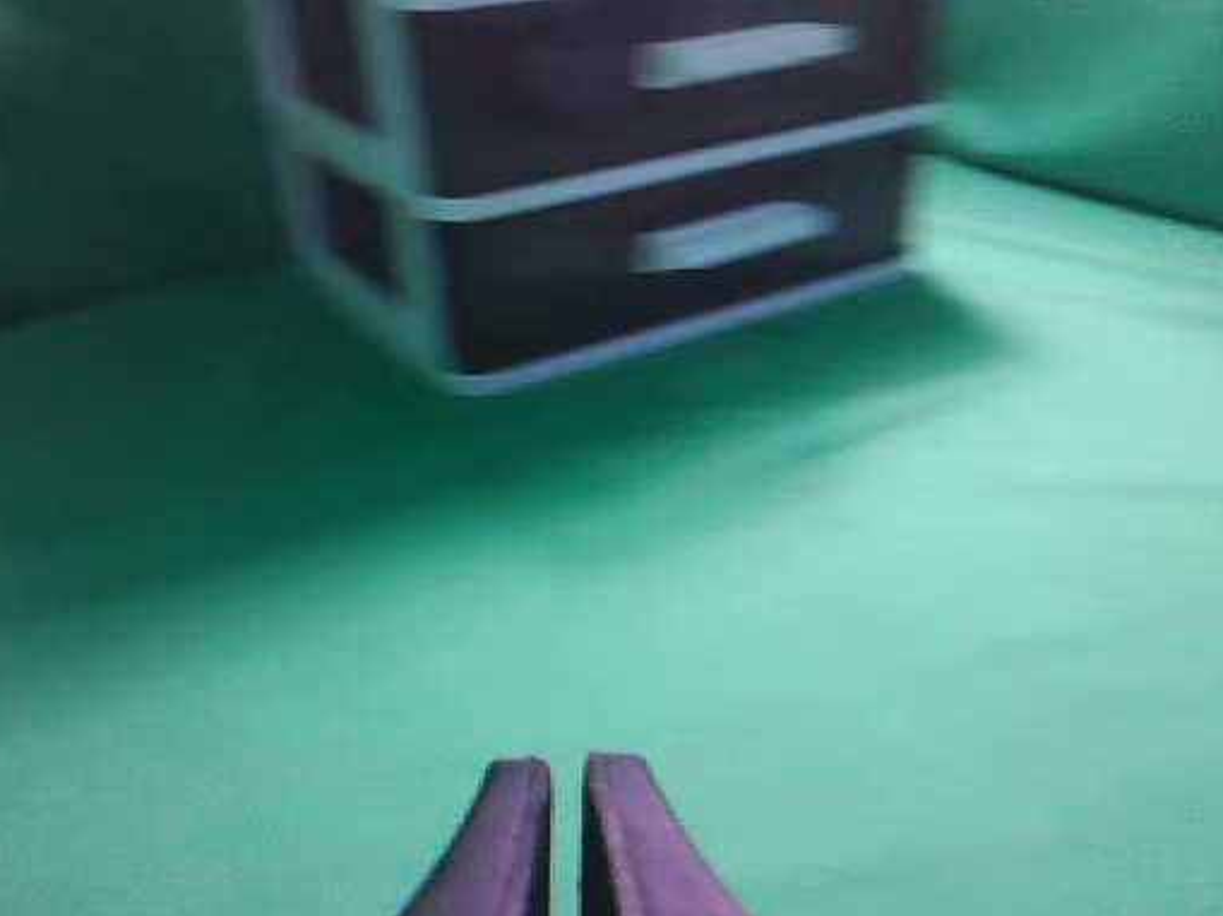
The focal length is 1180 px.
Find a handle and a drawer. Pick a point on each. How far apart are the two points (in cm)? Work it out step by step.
Handle: at (767, 227), depth ≈ 66.5 cm
Drawer: at (558, 280), depth ≈ 61.7 cm
Difference in the image plane ≈ 12.4 cm
Depth difference = 66.5 - 61.7 = 4.8 cm
Straight-line distance = sqrt(difference in the image plane^2 + depth difference^2) = sqrt(12.4^2 + 4.8^2) = 13.3 cm
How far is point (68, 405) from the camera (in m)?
0.625
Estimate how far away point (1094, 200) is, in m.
0.858
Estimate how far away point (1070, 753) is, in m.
0.392
